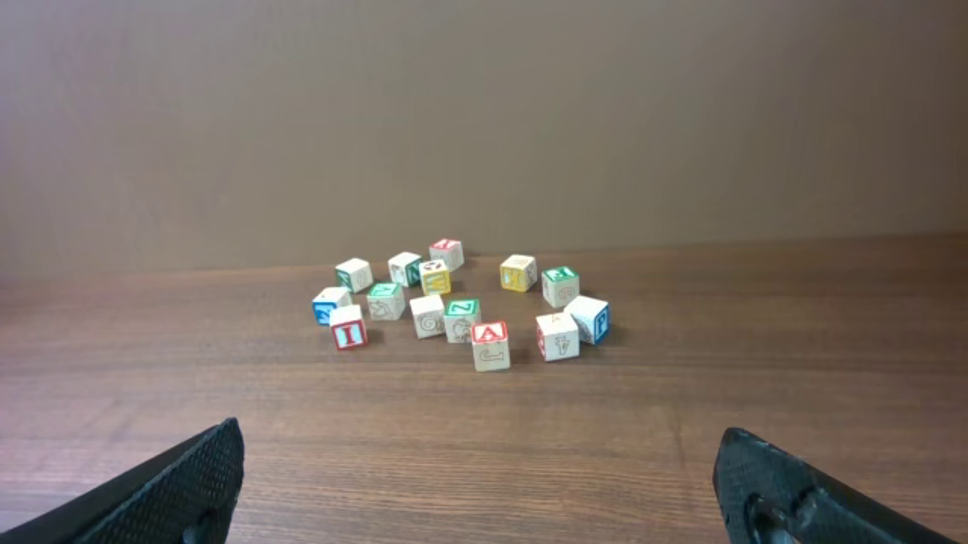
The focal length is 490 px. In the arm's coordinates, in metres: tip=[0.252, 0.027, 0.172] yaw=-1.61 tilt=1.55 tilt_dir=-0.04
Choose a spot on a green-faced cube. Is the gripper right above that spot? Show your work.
Green-faced cube: pixel (560, 278)
Spot straight below the gripper: below the image
Gap right in the image ≈ 0.062 m
Gap up in the image ≈ 0.376 m
Image right, in the arm's axes = (cos(yaw), sin(yaw)) = (cos(-1.61), sin(-1.61)) = (-0.039, -0.999)
Image up, in the arm's axes = (-sin(yaw), cos(yaw)) = (0.999, -0.039)
Move = gap right × image right + gap up × image up = 0.062 × (-0.039, -0.999) + 0.376 × (0.999, -0.039) = (0.373, -0.077) m
Target = tip + move = (0.252, 0.027) + (0.373, -0.077) = (0.625, -0.050) m
Length of the move = √(0.373² + (-0.077)²) = 0.381 m
Lined up (within 0.02 m)? 0.381 ≥ 0.02, so no
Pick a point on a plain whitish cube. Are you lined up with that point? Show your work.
Plain whitish cube: pixel (560, 342)
Spot straight below the gripper: below the image
Gap right in the image ≈ 0.049 m
Gap up in the image ≈ 0.280 m
Image right, in the arm's axes = (cos(yaw), sin(yaw)) = (cos(-1.61), sin(-1.61)) = (-0.039, -0.999)
Image up, in the arm's axes = (-sin(yaw), cos(yaw)) = (0.999, -0.039)
Move = gap right × image right + gap up × image up = 0.049 × (-0.039, -0.999) + 0.280 × (0.999, -0.039) = (0.278, -0.060) m
Target = tip + move = (0.252, 0.027) + (0.278, -0.060) = (0.530, -0.033) m
Length of the move = √(0.278² + (-0.060)²) = 0.284 m
Lined up (within 0.02 m)? 0.284 ≥ 0.02, so no
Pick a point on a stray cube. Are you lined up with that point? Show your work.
Stray cube: pixel (586, 309)
Spot straight below the gripper: below the image
Gap right in the image ≈ 0.077 m
Gap up in the image ≈ 0.312 m
Image right, in the arm's axes = (cos(yaw), sin(yaw)) = (cos(-1.61), sin(-1.61)) = (-0.039, -0.999)
Image up, in the arm's axes = (-sin(yaw), cos(yaw)) = (0.999, -0.039)
Move = gap right × image right + gap up × image up = 0.077 × (-0.039, -0.999) + 0.312 × (0.999, -0.039) = (0.309, -0.089) m
Target = tip + move = (0.252, 0.027) + (0.309, -0.089) = (0.561, -0.062) m
Length of the move = √(0.309² + (-0.089)²) = 0.322 m
Lined up (within 0.02 m)? 0.322 ≥ 0.02, so no
